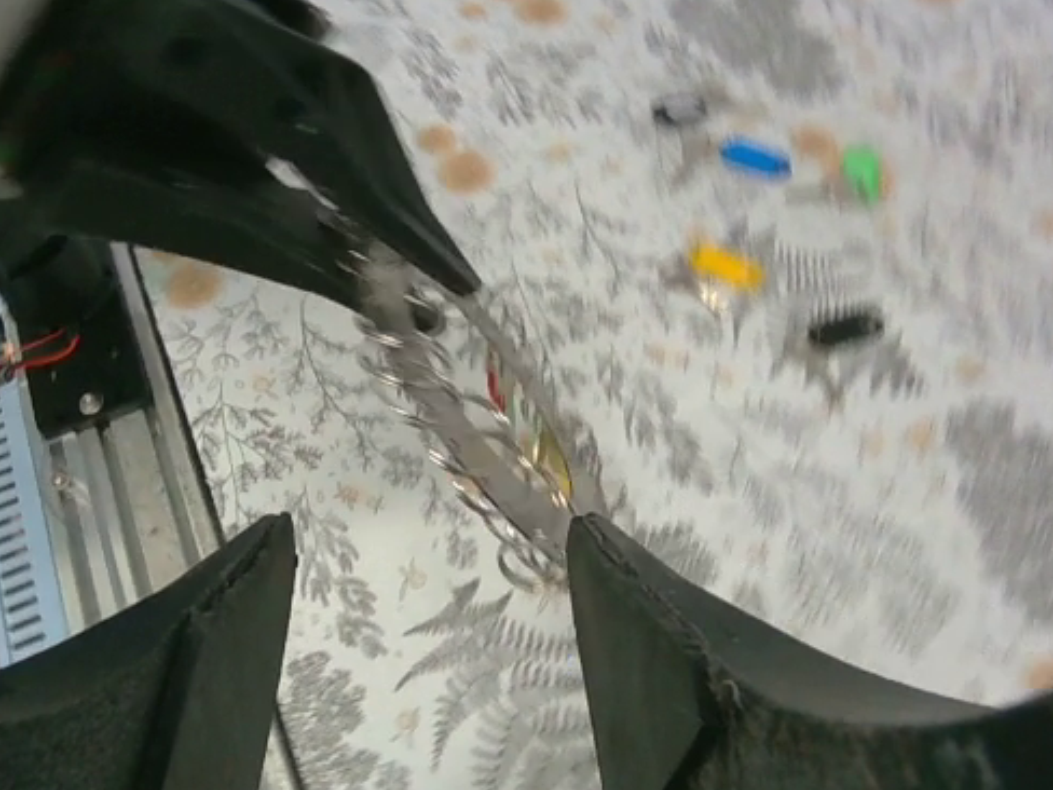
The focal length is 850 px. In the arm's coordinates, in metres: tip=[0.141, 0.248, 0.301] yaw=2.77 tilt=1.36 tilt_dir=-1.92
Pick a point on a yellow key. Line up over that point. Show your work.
Yellow key: pixel (715, 262)
Where the gripper would land: (507, 746)
Error right in the image ≈ 0.142 m
Error up in the image ≈ 0.286 m
Image right, in the arm's axes = (cos(yaw), sin(yaw)) = (cos(2.77), sin(2.77)) = (-0.932, 0.363)
Image up, in the arm's axes = (-sin(yaw), cos(yaw)) = (-0.363, -0.932)
Move = error right * image right + error up * image up = 0.142 * (-0.932, 0.363) + 0.286 * (-0.363, -0.932) = (-0.236, -0.215) m
Target = tip + move = (0.141, 0.248) + (-0.236, -0.215) = (-0.095, 0.033) m
Length of the move = sqrt((-0.236)^2 + (-0.215)^2) = 0.319 m
Lined up before moving (within 0.02 m)? 0.319 >= 0.02, so no
